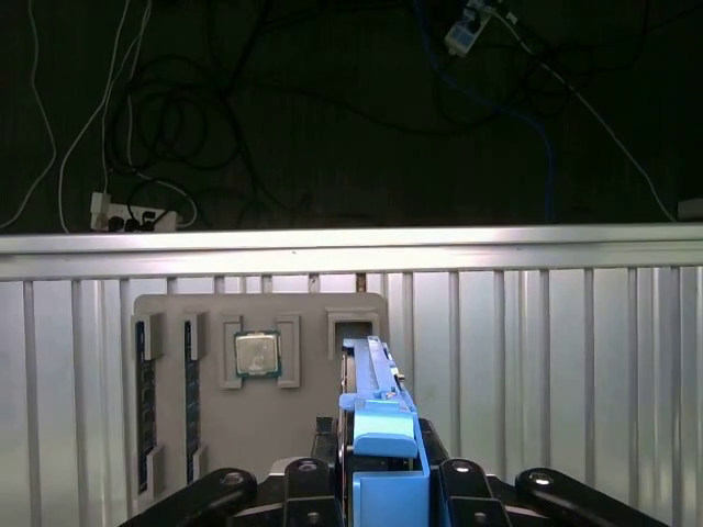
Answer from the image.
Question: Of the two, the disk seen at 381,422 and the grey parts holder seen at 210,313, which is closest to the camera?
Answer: The disk

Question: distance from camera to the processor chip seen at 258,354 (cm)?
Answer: 34.8 centimetres

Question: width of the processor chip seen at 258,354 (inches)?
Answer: 1.4 inches

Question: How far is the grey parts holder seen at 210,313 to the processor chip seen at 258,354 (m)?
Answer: 0.053 metres

